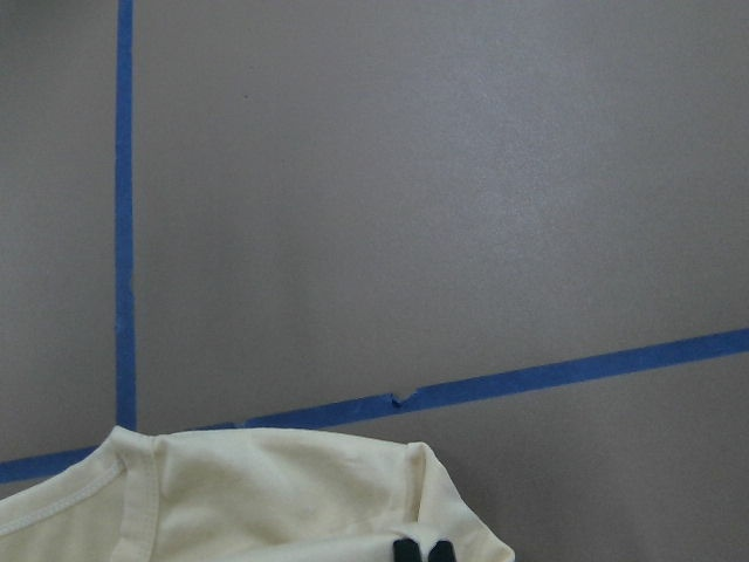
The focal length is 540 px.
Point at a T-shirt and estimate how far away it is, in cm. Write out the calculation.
Position in the image: (263, 494)
Edges: (15, 494), (458, 494)
Apparent size = 458 - 15 = 443 px
Physical size: about 20.3 cm
Depth = focal length * physical size / apparent size = 540 * 20.3 / 443 = 24.7 cm
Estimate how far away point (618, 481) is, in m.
0.225
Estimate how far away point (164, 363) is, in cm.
26.6
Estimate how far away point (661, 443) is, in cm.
22.8
